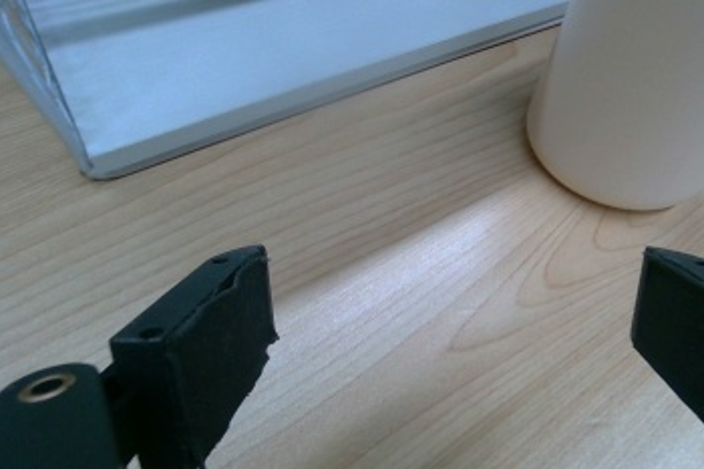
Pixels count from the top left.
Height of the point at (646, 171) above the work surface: 2.7cm
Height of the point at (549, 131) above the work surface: 2.1cm
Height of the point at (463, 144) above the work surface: 0.0cm
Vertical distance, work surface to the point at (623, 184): 1.8cm
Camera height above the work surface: 14.0cm
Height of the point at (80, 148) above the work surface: 1.7cm
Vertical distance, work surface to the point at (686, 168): 3.0cm
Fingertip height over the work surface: 4.3cm
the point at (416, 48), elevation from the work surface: 1.5cm
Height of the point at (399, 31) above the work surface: 1.5cm
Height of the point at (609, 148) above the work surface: 3.1cm
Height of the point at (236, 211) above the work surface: 0.0cm
